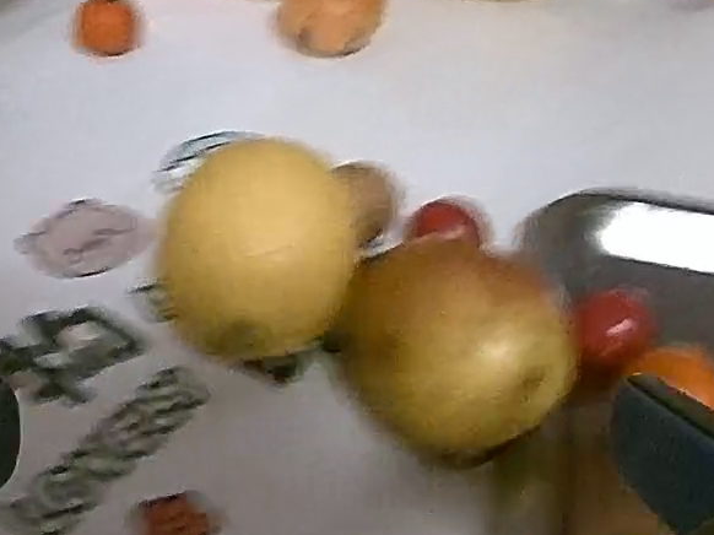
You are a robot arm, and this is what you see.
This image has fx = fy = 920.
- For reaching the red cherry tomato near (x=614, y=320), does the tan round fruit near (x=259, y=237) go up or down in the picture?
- down
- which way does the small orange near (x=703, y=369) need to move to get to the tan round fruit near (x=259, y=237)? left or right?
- left
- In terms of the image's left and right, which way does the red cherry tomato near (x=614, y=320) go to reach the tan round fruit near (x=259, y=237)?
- left
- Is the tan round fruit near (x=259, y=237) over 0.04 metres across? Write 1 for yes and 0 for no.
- 1
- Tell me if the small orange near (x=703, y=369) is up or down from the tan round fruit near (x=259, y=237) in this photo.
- down
